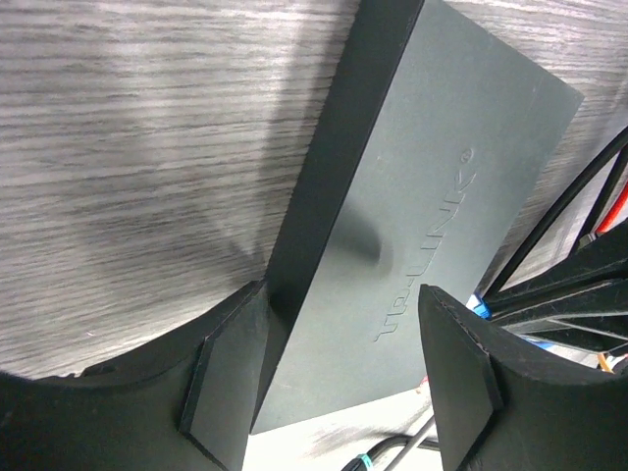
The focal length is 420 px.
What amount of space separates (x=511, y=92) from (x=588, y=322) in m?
0.15

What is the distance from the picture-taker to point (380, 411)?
276 millimetres

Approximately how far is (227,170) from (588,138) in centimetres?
20.9

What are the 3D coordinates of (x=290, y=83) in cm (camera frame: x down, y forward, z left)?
(-4.4, 12.4, 0.6)

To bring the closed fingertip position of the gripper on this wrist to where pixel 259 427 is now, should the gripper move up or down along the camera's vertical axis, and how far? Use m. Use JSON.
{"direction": "down", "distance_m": 0.055}

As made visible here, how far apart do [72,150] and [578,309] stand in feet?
0.72

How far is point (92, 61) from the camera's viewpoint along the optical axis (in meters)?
0.10

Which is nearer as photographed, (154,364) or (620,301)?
(154,364)

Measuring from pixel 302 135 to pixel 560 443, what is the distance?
10.8 centimetres

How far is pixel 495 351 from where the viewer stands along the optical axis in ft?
0.26

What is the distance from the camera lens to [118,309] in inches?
5.37

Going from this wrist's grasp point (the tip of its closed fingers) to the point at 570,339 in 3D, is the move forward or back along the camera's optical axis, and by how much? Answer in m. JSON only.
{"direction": "forward", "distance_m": 0.085}

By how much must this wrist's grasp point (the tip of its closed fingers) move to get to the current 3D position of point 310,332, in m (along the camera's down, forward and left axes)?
(0.015, 0.001, 0.011)

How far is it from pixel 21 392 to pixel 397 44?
0.11 meters

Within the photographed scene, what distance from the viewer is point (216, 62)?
11.2cm

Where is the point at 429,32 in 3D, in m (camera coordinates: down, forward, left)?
(-0.053, 0.108, -0.030)

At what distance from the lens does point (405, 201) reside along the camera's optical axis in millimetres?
138

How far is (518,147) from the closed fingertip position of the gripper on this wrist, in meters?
0.08

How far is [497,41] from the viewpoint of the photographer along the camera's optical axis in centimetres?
12.1

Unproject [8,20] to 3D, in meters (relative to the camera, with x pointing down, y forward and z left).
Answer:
(-0.043, 0.089, 0.060)

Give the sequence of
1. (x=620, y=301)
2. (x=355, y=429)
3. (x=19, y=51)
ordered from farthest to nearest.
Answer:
(x=355, y=429)
(x=620, y=301)
(x=19, y=51)

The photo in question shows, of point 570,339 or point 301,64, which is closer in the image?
point 301,64

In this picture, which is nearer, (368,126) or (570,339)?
(368,126)

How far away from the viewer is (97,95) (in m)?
0.10

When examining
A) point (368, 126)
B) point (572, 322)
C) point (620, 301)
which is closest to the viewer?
point (368, 126)

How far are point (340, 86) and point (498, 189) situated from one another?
78 millimetres

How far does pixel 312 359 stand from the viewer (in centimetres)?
15.9
